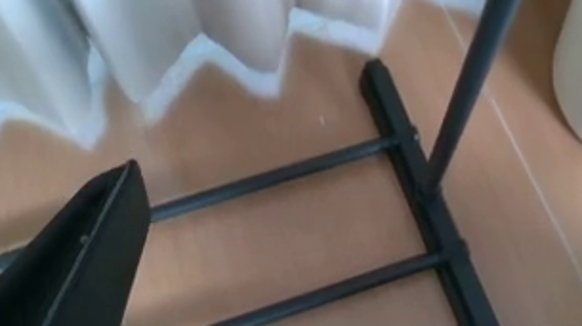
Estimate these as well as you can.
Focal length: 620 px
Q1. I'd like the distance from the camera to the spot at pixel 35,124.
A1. Around 87.1 centimetres.

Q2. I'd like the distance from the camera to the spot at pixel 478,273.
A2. Around 75.0 centimetres.

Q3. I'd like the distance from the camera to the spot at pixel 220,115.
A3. Around 87.3 centimetres.

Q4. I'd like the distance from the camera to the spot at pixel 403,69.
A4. Around 89.1 centimetres.

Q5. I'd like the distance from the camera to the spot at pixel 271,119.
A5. Around 86.6 centimetres.

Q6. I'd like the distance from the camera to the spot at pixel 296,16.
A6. Around 90.4 centimetres.

